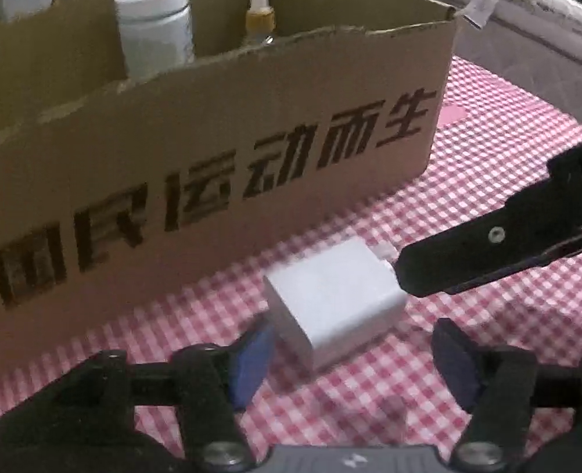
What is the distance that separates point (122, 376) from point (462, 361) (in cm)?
8.2

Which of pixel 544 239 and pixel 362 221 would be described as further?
pixel 362 221

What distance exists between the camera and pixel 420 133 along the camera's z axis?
0.778 feet

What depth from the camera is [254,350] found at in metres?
0.113

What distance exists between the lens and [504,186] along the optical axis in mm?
259

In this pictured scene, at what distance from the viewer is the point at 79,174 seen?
0.142 m

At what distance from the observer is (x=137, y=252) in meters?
0.180

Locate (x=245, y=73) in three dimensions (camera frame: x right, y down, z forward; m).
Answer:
(-0.018, -0.060, 0.153)

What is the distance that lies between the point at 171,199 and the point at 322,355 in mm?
87

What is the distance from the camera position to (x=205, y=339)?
190mm

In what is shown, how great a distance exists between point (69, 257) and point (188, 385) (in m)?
0.103

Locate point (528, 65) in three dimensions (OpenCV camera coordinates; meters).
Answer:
(0.375, -0.278, 0.585)

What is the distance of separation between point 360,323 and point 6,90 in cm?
30.8

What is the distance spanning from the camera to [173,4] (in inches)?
9.96

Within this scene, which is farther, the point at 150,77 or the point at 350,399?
the point at 350,399

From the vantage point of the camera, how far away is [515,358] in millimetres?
90

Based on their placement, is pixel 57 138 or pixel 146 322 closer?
pixel 57 138
